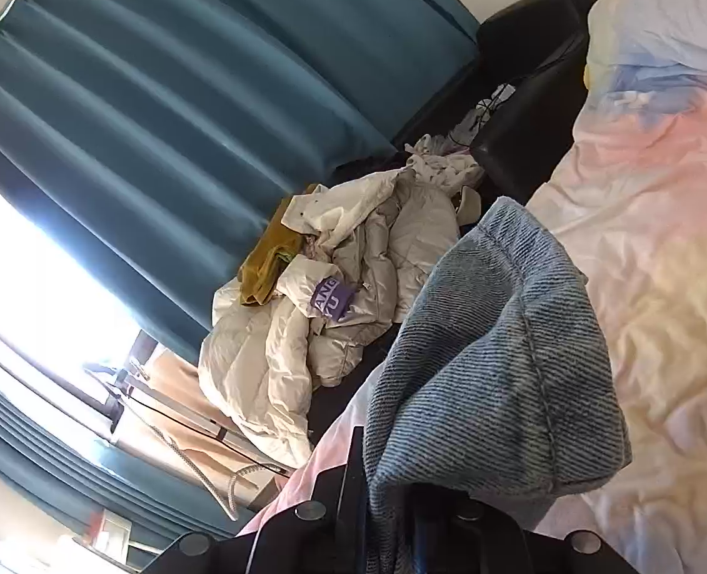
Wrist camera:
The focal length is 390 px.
Report the depth value at the spot at x=533, y=102. (Unit: centimeters) Roughly is fine. Don't use digits.
Sixty-six centimetres

Could you check if the spot at x=215, y=505 is closer to the camera than 240 centimetres?
Yes

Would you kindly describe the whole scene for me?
This is a tilted view of a bedroom, with a pastel multicoloured bed on the right and a gripper holding blue denim fabric in the foreground. Beyond the bed is a pile of clothing, including a puffy off-white jacket and something mustard-coloured, with black furniture near the top. Long teal curtains hang beside a bright window on the left.

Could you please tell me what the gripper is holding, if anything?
A piece of blue denim

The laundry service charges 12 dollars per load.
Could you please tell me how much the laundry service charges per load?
The laundry service charges 12 dollars per load.

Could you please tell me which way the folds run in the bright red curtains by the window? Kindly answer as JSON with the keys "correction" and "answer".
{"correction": "The curtains are teal, not bright red.", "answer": "The folds run diagonally across the tilted photo."}

